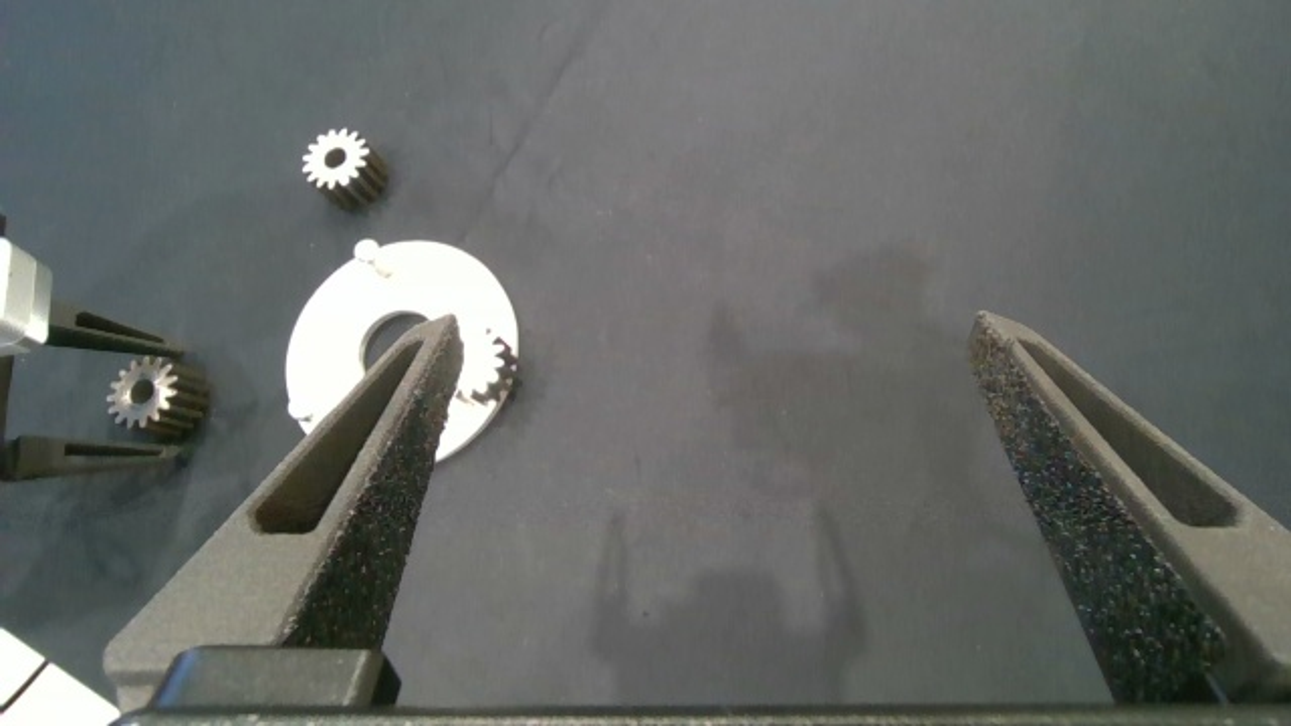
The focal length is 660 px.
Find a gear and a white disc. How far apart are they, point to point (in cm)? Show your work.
Gear: at (343, 170), depth ≈ 40.4 cm
White disc: at (418, 279), depth ≈ 39.3 cm
Difference in the image plane ≈ 8.6 cm
Depth difference = 40.4 - 39.3 = 1.1 cm
Distance = sqrt(difference in the image plane^2 + depth difference^2) = sqrt(8.6^2 + 1.1^2) = 8.7 cm
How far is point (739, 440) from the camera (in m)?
0.354
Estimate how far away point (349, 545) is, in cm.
7.8
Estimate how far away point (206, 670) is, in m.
0.063
